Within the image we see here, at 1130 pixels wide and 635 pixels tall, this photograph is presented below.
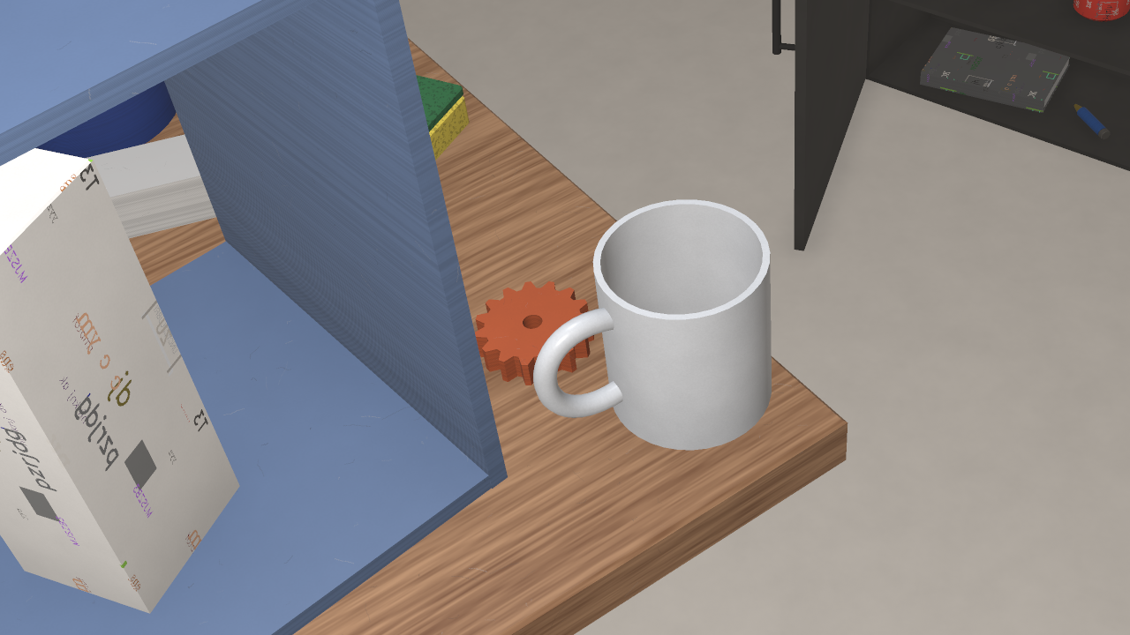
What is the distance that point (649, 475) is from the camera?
598 mm

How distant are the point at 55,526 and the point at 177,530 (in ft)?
0.163

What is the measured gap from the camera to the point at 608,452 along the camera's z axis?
61.0 cm

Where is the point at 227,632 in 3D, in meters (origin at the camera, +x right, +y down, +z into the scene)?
(-0.135, 0.126, 0.555)

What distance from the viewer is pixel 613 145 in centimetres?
213.1

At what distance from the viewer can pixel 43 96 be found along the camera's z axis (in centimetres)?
38.1

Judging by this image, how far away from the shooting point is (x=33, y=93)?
1.254 feet

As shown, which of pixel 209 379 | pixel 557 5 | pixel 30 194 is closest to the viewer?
pixel 30 194

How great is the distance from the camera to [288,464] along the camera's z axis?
2.015ft

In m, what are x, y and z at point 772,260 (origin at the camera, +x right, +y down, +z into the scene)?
(0.286, -0.078, 1.912)

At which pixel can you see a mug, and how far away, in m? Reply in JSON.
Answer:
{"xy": [674, 355], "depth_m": 0.564}

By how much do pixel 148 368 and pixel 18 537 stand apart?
0.099 meters

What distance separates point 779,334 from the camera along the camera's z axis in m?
1.812

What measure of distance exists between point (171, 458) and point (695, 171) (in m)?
1.573

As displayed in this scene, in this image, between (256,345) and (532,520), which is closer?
(532,520)

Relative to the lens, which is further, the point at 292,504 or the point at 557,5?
the point at 557,5

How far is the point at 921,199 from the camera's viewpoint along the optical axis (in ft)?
6.448

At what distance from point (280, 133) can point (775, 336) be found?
4.290 ft
